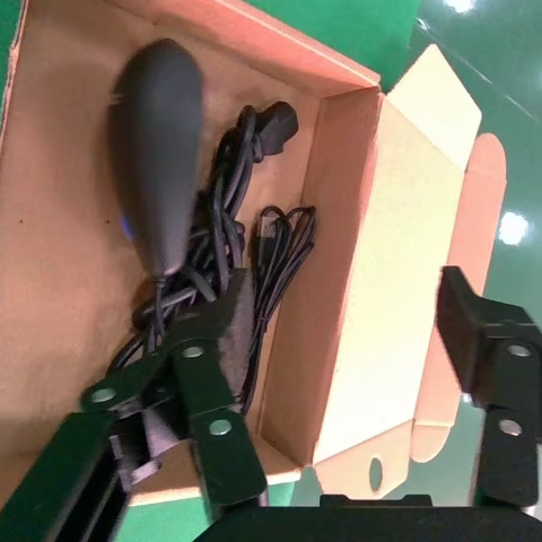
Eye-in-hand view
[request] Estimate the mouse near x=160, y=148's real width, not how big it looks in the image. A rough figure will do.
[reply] roughly 40 mm
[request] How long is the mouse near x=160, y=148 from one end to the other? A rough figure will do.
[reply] roughly 111 mm
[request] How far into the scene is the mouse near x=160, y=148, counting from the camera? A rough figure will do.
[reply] roughly 226 mm
